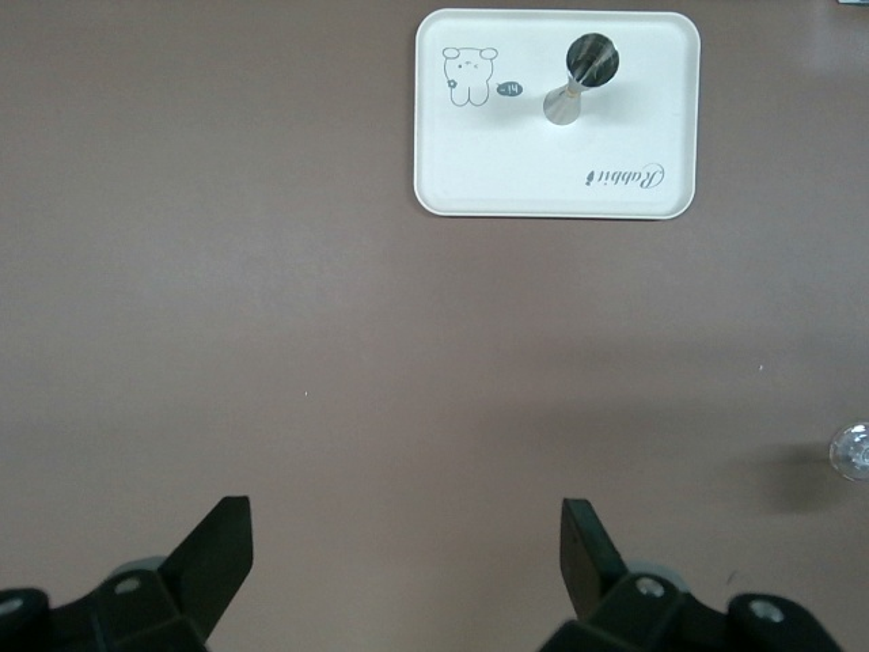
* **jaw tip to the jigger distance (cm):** 44.8
